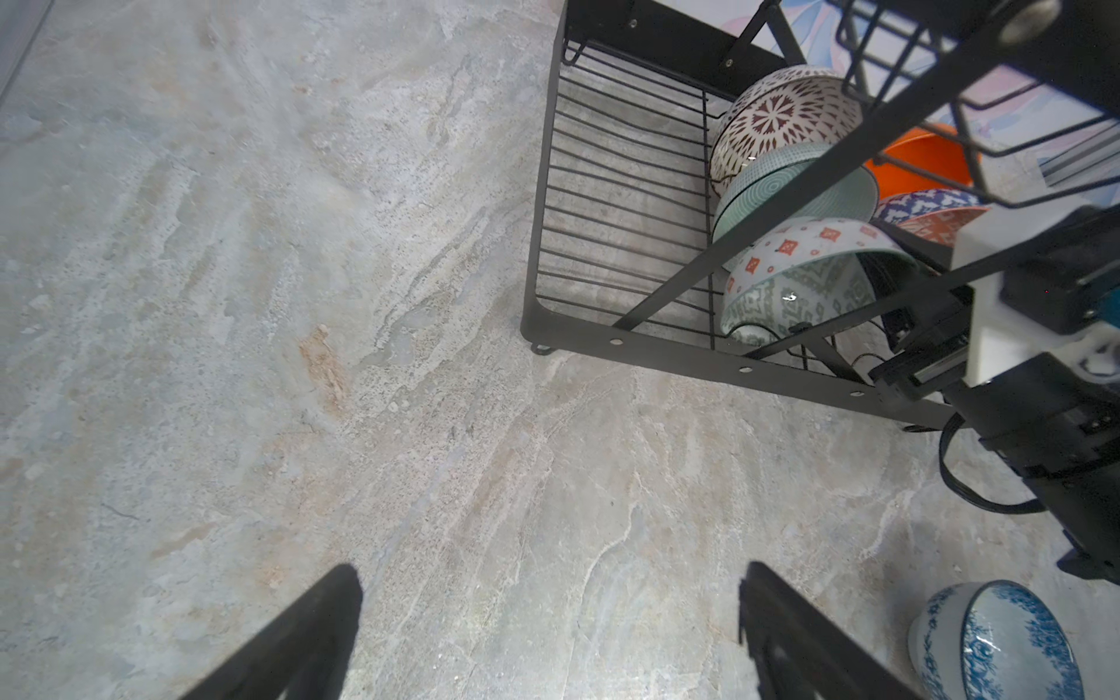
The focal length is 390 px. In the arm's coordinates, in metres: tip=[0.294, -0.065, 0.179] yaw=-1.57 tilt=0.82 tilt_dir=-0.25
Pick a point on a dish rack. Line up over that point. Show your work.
Dish rack: at (624, 280)
Going straight down, the gripper lands at: (478, 531)
Offset right in the image ≈ 0.110 m
Offset up in the image ≈ 0.179 m
Image right, in the arm's axes = (cos(yaw), sin(yaw)) = (cos(-1.57), sin(-1.57)) = (0.001, -1.000)
Image up, in the arm's axes = (-sin(yaw), cos(yaw)) = (1.000, 0.001)
Move = offset right × image right + offset up × image up = 0.110 × (0.001, -1.000) + 0.179 × (1.000, 0.001) = (0.179, -0.110) m
Target = tip + move = (0.294, -0.065) + (0.179, -0.110) = (0.473, -0.175) m
Length of the move = √(0.179² + (-0.110)²) = 0.210 m
Lined up before the move (within 0.02 m)? 0.210 ≥ 0.02, so no
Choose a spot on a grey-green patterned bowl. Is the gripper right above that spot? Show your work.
Grey-green patterned bowl: at (849, 200)
Going straight down, the gripper lands at: (478, 531)
Offset right in the image ≈ 0.248 m
Offset up in the image ≈ 0.212 m
Image right, in the arm's axes = (cos(yaw), sin(yaw)) = (cos(-1.57), sin(-1.57)) = (0.001, -1.000)
Image up, in the arm's axes = (-sin(yaw), cos(yaw)) = (1.000, 0.001)
Move = offset right × image right + offset up × image up = 0.248 × (0.001, -1.000) + 0.212 × (1.000, 0.001) = (0.212, -0.248) m
Target = tip + move = (0.294, -0.065) + (0.212, -0.248) = (0.506, -0.313) m
Length of the move = √(0.212² + (-0.248)²) = 0.326 m
Lined up (within 0.02 m)? 0.326 ≥ 0.02, so no
